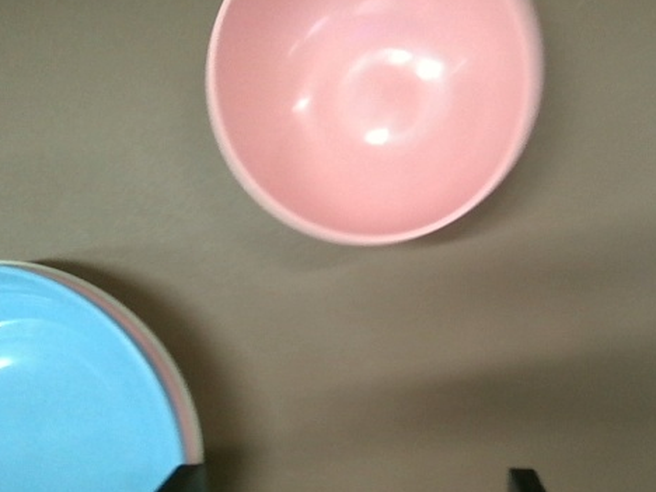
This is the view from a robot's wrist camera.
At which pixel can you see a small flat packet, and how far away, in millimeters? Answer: No small flat packet in view.
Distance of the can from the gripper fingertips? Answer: Can't see any can.
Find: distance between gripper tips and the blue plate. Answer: 224 millimeters.
